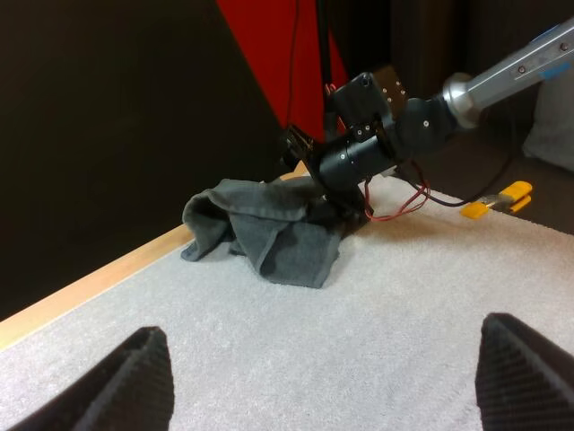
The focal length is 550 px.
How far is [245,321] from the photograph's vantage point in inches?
24.56

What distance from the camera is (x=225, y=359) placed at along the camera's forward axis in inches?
22.68

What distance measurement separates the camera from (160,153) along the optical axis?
132.7 cm

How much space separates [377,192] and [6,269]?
0.800m

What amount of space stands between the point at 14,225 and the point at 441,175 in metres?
0.968

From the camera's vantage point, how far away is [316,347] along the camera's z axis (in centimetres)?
57.8

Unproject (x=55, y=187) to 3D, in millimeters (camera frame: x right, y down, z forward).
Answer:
(-518, -80, 1163)

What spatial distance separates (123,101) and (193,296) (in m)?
0.701

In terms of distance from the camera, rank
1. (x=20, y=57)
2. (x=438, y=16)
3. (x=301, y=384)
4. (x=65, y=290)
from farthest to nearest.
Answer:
(x=438, y=16)
(x=20, y=57)
(x=65, y=290)
(x=301, y=384)

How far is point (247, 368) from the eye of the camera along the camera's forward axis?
563mm

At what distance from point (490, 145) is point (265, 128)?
61.6 cm

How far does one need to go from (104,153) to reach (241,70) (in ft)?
1.405

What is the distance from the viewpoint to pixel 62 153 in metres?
1.151

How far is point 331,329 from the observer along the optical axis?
1.960ft

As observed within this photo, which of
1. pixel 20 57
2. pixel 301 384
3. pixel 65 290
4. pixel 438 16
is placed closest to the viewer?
pixel 301 384

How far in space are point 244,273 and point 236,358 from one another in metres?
0.149

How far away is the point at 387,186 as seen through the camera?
2.811 ft

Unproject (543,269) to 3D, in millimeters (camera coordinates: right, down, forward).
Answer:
(287, 53, 647)

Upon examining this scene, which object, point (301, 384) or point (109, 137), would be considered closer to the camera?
point (301, 384)

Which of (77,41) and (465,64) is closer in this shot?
(77,41)

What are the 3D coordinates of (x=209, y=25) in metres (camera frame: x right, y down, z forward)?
(-0.218, -0.478, 1.317)

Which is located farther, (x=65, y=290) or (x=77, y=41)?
(x=77, y=41)

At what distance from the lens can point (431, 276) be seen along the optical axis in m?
0.659
